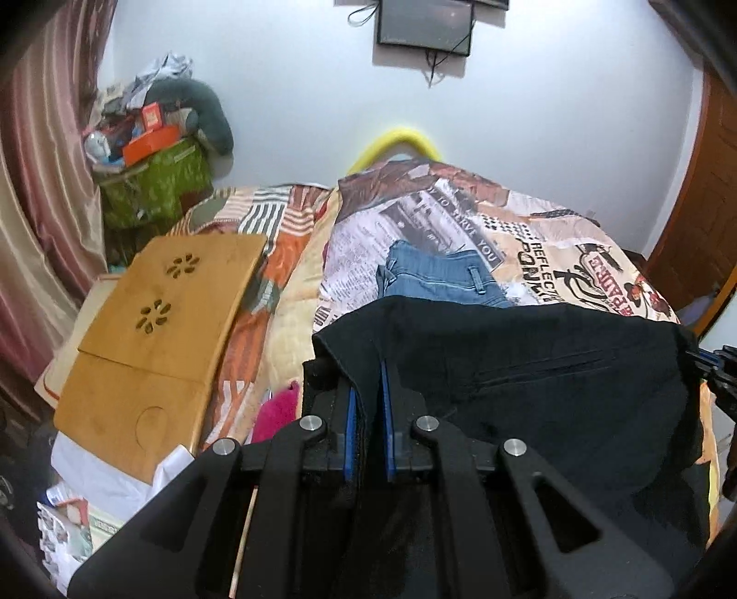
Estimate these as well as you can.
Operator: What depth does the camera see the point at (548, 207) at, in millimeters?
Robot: 567 mm
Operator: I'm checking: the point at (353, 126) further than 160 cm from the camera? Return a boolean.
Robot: false
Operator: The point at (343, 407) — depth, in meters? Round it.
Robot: 0.09 m
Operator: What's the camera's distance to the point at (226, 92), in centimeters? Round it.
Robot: 96 cm
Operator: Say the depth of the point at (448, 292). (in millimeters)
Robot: 396 mm
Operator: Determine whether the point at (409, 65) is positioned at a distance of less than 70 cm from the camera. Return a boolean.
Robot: false
